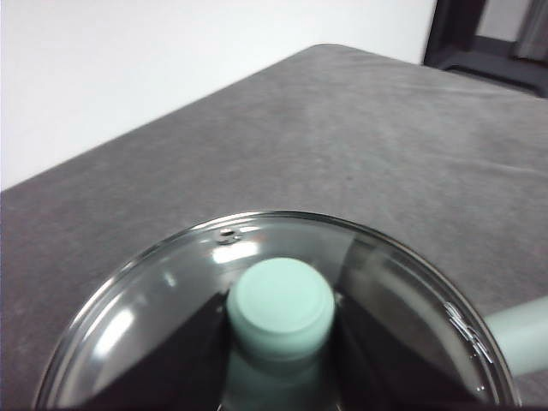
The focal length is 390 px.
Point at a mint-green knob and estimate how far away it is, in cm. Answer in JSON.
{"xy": [280, 301], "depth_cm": 10.2}
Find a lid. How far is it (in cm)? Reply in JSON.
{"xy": [147, 325], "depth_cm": 15.1}
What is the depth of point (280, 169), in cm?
46.9
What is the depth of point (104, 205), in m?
0.42
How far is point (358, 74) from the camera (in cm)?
68.3
